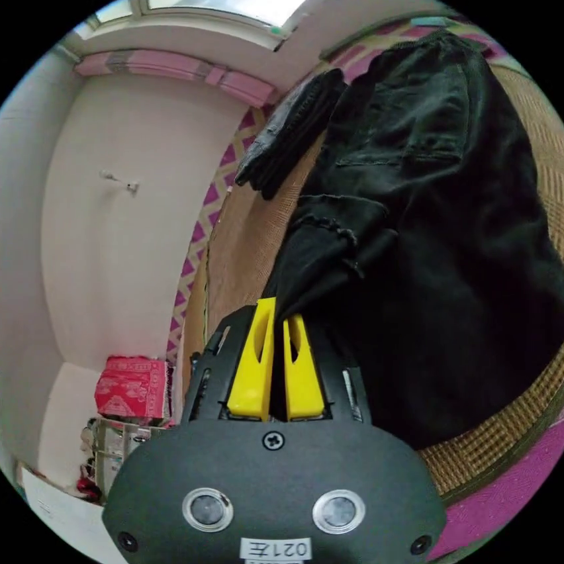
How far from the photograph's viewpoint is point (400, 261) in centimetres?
15.8

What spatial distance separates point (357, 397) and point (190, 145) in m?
2.334

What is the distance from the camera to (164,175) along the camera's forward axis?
1.592 metres

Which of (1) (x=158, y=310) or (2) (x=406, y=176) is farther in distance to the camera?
(1) (x=158, y=310)

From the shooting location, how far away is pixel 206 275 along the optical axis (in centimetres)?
141.6

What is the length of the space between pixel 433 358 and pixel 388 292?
0.073 meters

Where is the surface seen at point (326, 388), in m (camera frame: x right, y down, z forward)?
(0.018, 0.042, 0.065)

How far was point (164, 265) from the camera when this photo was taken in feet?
6.611

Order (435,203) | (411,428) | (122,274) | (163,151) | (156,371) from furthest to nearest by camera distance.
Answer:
(156,371), (122,274), (163,151), (435,203), (411,428)

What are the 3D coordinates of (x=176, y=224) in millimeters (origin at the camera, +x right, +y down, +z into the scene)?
(-1188, -676, 1876)

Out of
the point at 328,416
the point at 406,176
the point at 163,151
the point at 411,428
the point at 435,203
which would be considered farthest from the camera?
the point at 163,151

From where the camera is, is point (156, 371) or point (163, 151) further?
point (156, 371)

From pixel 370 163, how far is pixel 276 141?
0.341 meters

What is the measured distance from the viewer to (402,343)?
13.9 centimetres

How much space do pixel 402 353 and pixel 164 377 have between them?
3173 millimetres

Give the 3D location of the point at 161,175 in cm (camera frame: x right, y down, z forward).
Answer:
(-126.7, -116.2, 157.8)

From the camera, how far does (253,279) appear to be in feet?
1.811

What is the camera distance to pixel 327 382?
0.067 m

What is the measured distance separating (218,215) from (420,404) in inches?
87.07

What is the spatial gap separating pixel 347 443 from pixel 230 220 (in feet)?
4.333

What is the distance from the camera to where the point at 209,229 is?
2.042 metres

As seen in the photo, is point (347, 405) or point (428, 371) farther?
point (428, 371)

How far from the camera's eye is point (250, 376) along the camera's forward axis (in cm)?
7.0
